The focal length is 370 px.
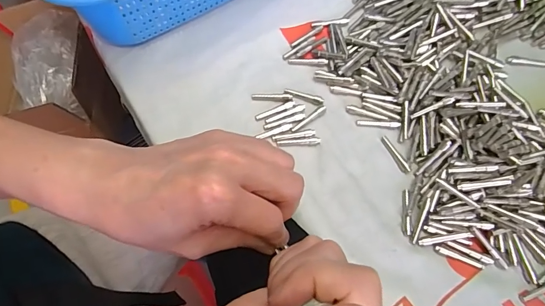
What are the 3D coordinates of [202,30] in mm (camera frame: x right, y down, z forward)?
(-55, -97, 293)

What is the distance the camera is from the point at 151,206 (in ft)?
0.585

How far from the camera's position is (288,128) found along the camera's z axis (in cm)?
25.9

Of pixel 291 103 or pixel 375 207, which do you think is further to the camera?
pixel 291 103

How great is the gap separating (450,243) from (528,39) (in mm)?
173

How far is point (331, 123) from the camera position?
0.260m

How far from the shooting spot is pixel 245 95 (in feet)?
0.891

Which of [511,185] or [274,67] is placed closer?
[511,185]

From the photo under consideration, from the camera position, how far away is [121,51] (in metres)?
0.292

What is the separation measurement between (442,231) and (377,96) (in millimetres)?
100

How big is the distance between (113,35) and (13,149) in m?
0.113

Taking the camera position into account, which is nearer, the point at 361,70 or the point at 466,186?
the point at 466,186

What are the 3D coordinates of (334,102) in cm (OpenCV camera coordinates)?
(4.5, -3.7, 26.7)

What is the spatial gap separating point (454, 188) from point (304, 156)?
0.312 ft

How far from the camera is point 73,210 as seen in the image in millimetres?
189

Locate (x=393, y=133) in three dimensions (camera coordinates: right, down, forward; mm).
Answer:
(83, -14, 256)

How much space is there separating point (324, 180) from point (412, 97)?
0.083 meters

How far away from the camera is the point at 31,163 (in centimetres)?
19.8

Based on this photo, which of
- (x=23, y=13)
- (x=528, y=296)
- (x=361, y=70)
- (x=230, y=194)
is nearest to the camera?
(x=230, y=194)

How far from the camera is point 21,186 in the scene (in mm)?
195

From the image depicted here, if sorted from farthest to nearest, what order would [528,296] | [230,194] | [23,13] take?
[23,13], [528,296], [230,194]

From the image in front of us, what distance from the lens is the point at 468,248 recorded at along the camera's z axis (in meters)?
0.224

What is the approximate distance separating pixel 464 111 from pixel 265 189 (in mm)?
147
